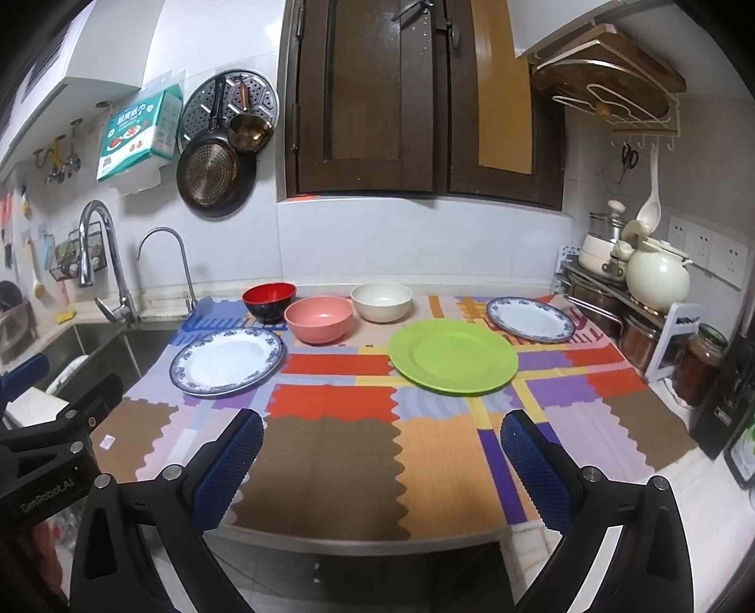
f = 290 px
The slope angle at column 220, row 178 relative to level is 87 deg.
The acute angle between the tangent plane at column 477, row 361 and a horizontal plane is 6 deg.
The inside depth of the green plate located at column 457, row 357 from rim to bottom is 0.6 inches.
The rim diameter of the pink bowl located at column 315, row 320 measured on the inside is 4.6 inches.
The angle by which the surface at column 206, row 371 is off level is 1 deg.
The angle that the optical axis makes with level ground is 24 deg.
